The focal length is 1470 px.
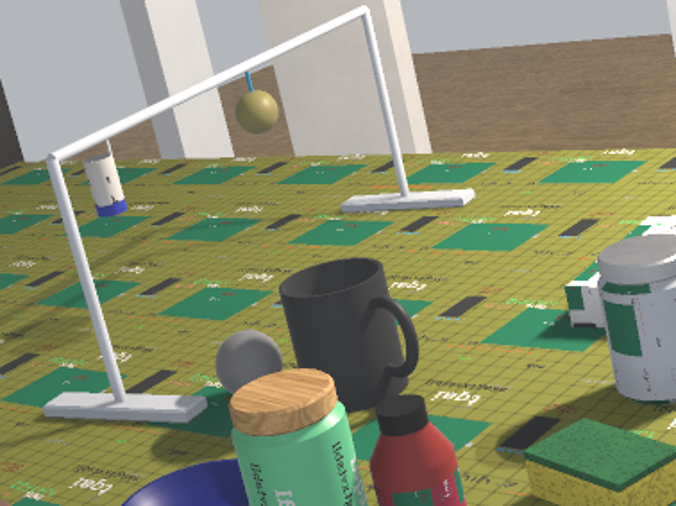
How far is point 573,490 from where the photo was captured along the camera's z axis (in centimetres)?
91.8

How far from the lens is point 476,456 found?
3.384 ft

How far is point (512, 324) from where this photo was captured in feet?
4.122

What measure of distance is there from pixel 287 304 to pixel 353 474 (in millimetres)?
317

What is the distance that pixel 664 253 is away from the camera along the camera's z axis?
40.29 inches

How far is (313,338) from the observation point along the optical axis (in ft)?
3.746

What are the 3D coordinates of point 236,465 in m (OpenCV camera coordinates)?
(-0.072, 0.152, 1.051)

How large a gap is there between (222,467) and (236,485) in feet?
0.061

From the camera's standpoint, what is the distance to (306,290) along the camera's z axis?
47.31 inches

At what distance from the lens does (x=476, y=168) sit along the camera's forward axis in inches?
69.59

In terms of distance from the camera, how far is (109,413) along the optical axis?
124.9cm

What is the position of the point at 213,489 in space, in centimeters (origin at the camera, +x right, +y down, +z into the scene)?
(-8.9, 16.9, 105.1)

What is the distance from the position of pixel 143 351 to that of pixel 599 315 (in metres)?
0.451

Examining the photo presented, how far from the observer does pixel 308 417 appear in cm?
82.4

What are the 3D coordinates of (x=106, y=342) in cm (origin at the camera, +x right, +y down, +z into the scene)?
(-19.5, 7.5, 123.8)
